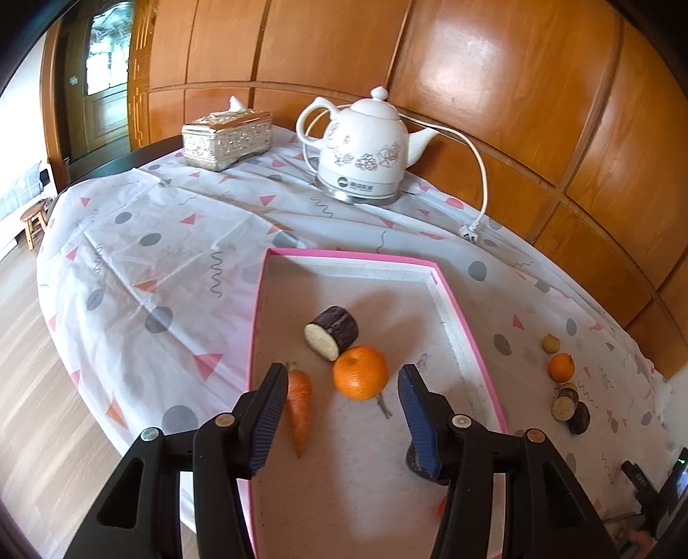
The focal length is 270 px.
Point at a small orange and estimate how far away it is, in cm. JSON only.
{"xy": [359, 371], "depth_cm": 17.4}
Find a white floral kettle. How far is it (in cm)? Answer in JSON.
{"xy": [366, 148], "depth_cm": 34.5}
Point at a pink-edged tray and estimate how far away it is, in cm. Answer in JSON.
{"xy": [349, 497], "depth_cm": 14.1}
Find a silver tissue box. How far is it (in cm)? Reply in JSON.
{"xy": [218, 140], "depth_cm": 38.1}
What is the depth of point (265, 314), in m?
0.227
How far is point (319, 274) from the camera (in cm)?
27.4
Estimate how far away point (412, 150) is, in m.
0.373
